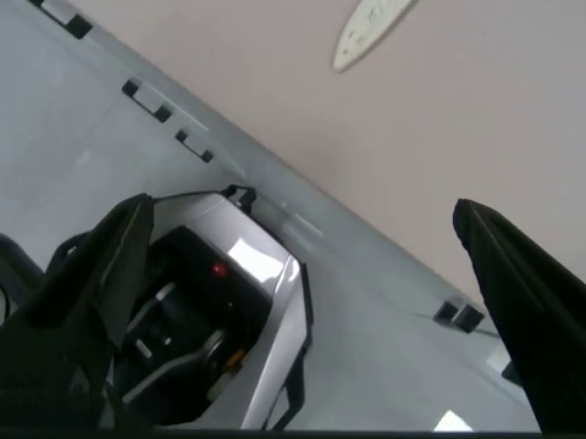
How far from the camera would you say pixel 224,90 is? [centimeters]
29.0 cm.
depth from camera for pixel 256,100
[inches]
Looks like 11.2 in.
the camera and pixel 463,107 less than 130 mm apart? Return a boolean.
False
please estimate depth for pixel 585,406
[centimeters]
Approximately 7.4 cm.
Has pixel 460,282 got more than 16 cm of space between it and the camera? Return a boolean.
True
